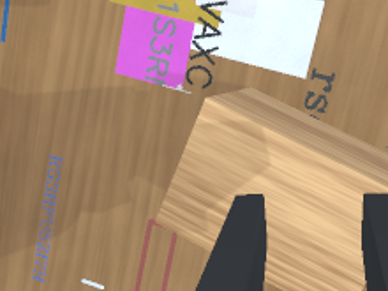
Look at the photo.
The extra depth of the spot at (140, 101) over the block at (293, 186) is 0.08 meters.
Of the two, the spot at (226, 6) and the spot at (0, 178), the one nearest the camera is the spot at (226, 6).
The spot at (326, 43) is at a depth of 0.20 meters.
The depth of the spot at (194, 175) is 0.18 meters.
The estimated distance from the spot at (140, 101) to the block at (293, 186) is 0.11 meters.
